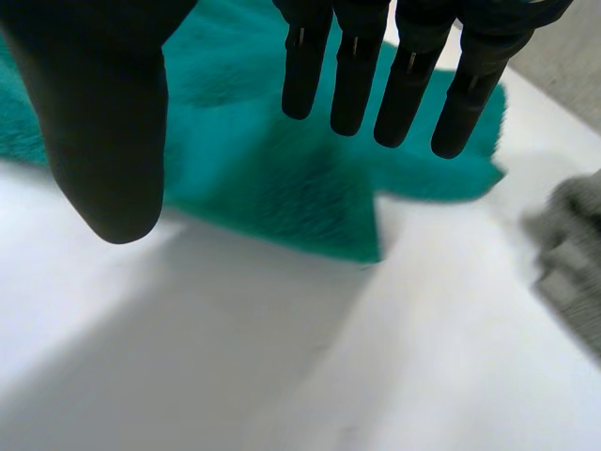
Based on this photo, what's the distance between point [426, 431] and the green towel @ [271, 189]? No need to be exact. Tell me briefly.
approx 5 inches
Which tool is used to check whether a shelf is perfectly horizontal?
A spirit level
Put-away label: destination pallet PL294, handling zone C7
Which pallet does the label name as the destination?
Pallet PL294
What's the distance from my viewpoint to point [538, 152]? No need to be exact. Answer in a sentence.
Its depth is about 15 inches.
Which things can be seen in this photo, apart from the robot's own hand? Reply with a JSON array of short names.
["teal cloth", "grey cloth", "white surface"]
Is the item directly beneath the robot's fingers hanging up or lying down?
It is lying down.
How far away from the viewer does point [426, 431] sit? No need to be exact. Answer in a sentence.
I'd estimate 6 inches.
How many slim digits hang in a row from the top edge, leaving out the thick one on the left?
There are four slim digits in the row.
